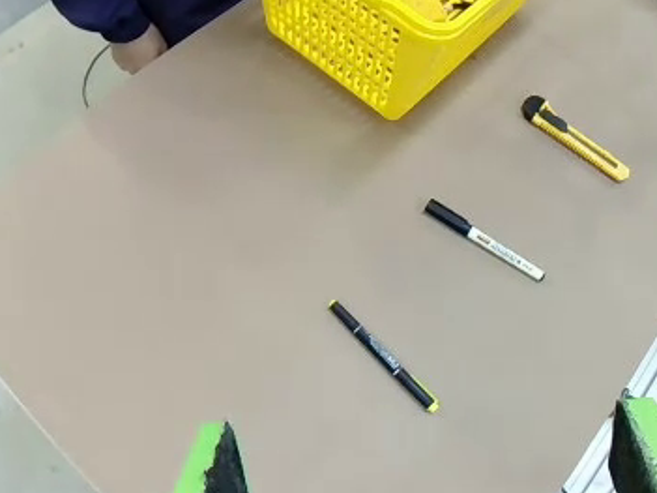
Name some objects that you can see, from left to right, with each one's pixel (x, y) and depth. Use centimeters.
black and yellow marker: [362, 334], 59.8 cm
yellow utility knife: [536, 109], 75.1 cm

